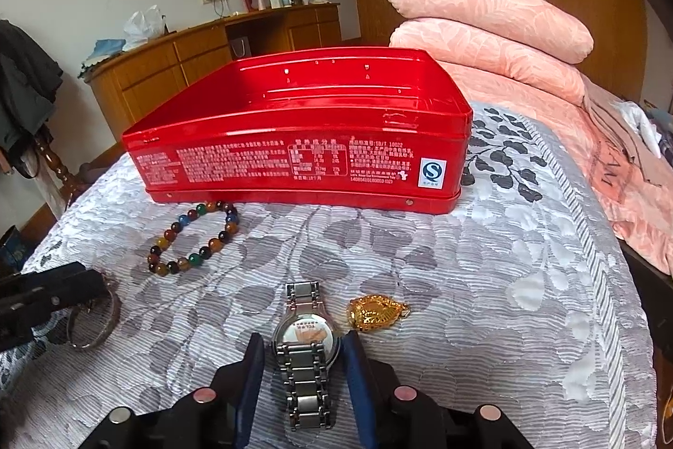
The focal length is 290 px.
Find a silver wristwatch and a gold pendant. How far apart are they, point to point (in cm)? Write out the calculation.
Silver wristwatch: at (306, 350), depth ≈ 11.4 cm
Gold pendant: at (377, 315), depth ≈ 12.9 cm
Difference in the image plane ≈ 3.5 cm
Depth difference = 12.9 − 11.4 = 1.5 cm
Straight-line distance = √(difference in the image plane² + depth difference²) = √(3.5² + 1.5²) = 3.8 cm
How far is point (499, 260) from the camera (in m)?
0.139
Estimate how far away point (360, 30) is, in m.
2.968
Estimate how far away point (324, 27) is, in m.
1.934
